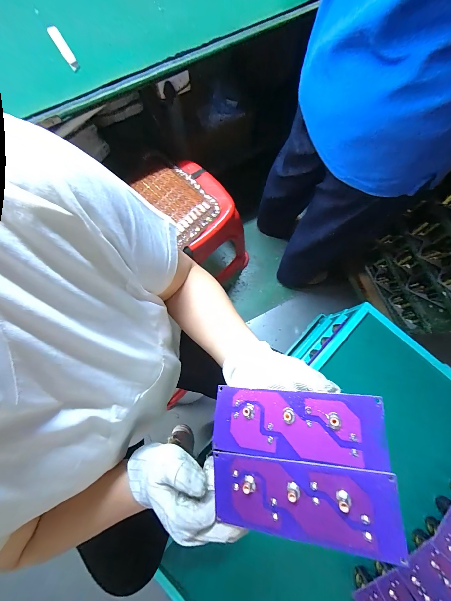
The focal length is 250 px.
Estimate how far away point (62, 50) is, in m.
0.57
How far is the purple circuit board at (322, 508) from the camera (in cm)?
18.7
